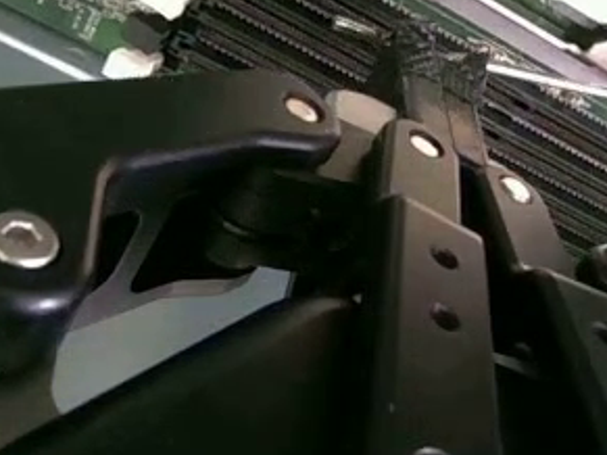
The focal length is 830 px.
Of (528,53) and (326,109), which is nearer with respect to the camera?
(326,109)

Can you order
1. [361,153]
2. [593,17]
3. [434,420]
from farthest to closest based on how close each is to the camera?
[593,17] > [361,153] > [434,420]

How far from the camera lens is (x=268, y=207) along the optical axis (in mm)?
109

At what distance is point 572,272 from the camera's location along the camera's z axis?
4.41 inches

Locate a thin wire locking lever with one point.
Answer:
[576,84]

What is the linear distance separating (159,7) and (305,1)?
3.1 centimetres

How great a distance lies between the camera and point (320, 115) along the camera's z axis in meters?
0.116

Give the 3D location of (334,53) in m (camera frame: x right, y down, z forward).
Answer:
(0.007, -0.037, 0.175)

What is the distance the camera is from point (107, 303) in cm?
9.8

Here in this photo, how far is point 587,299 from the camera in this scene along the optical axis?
0.097 m

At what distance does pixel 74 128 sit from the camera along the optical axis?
89 mm

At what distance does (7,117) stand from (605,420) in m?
0.066

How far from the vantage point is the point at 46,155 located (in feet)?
0.275

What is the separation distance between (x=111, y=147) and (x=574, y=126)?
0.123 metres

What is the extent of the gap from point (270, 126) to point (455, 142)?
0.036 metres

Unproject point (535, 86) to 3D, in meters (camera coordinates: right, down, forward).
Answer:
(0.051, -0.031, 0.177)

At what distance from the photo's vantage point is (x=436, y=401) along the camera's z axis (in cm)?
7.2

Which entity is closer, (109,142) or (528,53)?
(109,142)
